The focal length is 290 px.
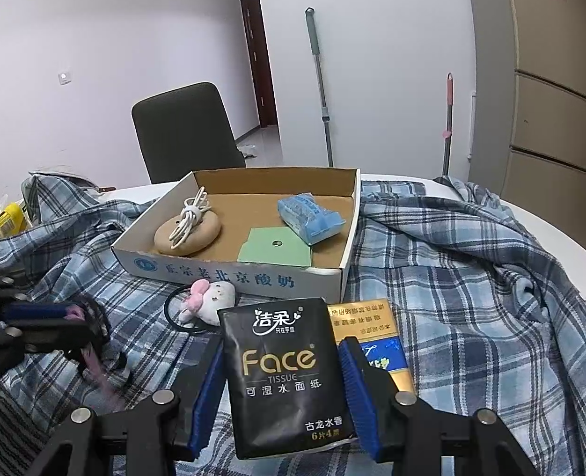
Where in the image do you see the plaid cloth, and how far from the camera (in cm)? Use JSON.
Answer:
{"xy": [493, 293], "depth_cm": 21.1}

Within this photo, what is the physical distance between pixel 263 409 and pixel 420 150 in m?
1.401

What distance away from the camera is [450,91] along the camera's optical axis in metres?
0.802

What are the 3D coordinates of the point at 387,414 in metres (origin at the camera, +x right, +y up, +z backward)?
(0.028, -0.049, -0.068)

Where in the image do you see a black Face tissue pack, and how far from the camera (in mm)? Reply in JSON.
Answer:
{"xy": [282, 377], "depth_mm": 100}

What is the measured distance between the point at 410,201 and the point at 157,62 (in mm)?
2605

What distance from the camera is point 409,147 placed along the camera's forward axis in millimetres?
1257

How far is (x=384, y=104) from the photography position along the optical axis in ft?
3.874

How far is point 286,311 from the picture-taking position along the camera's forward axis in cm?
11.8

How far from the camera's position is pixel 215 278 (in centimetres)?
24.3

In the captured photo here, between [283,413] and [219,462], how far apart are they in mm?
74

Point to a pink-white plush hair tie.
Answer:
[209,305]

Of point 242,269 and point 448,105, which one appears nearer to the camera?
point 242,269

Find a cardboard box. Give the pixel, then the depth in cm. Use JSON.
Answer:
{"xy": [235, 279], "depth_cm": 23.7}

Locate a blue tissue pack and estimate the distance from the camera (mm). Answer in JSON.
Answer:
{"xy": [312, 216], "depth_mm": 279}

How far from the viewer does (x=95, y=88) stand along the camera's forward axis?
4.776 feet

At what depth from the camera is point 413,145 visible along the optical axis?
1.246 meters

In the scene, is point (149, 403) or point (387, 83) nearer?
point (149, 403)

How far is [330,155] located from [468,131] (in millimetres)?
707

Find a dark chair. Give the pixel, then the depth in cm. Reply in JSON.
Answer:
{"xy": [184, 129], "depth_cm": 100.4}

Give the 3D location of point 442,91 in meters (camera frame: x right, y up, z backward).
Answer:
(0.673, 0.676, -1.056)

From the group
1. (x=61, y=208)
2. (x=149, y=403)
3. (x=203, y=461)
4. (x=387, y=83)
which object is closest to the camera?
(x=149, y=403)

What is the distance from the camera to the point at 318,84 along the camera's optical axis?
1.211 metres
